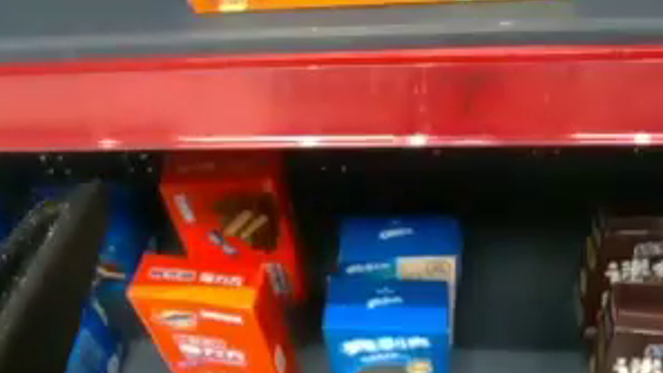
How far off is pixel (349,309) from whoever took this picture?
22.6 in.

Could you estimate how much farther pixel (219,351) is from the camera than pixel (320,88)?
10.6 in.

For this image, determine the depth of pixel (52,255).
4.2 in.

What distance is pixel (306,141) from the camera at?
13.4 in.

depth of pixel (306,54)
12.9 in.

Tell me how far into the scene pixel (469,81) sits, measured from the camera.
12.6 in.

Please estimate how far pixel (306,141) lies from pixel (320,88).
1.0 in.

